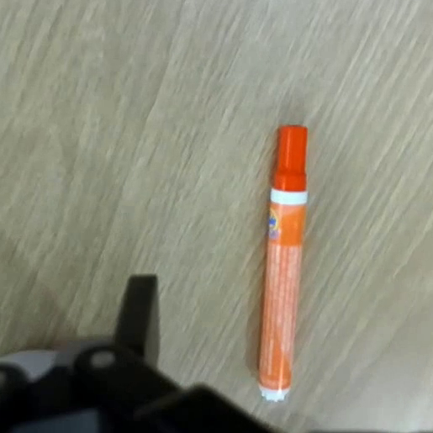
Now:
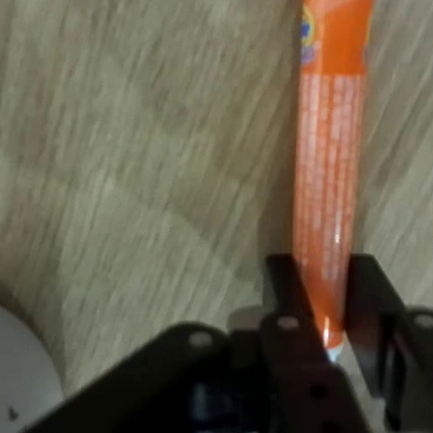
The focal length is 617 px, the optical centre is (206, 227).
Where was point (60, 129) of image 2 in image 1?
[137, 262]
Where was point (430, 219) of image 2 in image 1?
[345, 321]
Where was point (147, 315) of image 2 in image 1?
[175, 372]
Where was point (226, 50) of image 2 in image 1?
[237, 225]
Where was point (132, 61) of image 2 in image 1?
[184, 227]
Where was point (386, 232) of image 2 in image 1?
[321, 327]
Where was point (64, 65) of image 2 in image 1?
[145, 227]
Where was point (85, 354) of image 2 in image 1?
hidden
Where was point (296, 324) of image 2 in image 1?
on the gripper
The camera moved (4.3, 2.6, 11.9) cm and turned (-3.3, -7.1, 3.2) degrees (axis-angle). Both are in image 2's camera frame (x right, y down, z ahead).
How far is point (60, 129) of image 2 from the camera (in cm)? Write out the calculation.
Same point in image 1: (137, 262)
Lens distortion: small
Without the rotation = (137, 262) rotated by (3.3, 7.1, -3.2) degrees = (215, 228)
Shift in x = 215 - 60 = 155 px
Pixels from centre = 215 - 206 = 9 px
Depth = (focal length * move right - pixels from centre * move ahead) / shift = (617 * 4.3 - 9 * 11.9) / 155 = (2653.1 - 107.1) / 155 = 2546 / 155 = 16.4 cm
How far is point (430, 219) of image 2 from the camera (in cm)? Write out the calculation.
Same point in image 1: (345, 321)
Lens distortion: small
Without the rotation = (345, 321) rotated by (3.3, 7.1, -3.2) degrees = (431, 277)
Shift in y = 277 - 219 = 58 px
Pixels from centre = 277 - 227 = 50 px
Depth = (focal length * move down - pixels from centre * move ahead) / shift = (617 * 2.6 - 50 * 11.9) / 58 = (1604.2 - 595) / 58 = 1009.2 / 58 = 17.4 cm
